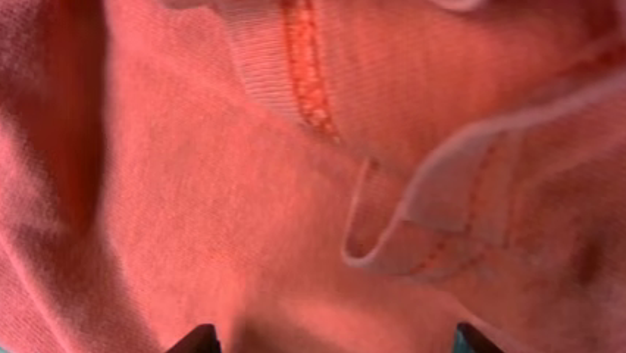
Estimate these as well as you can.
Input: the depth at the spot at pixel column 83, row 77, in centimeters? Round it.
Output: ~10 centimeters
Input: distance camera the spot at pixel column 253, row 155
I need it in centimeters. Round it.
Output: ~10 centimeters
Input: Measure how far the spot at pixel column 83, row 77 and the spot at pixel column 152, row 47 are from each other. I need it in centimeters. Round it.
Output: ~2 centimeters
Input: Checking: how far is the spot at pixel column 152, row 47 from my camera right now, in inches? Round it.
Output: ~4 inches
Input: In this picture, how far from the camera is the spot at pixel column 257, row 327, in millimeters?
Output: ~106 millimeters
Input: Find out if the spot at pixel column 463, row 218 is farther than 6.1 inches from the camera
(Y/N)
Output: N
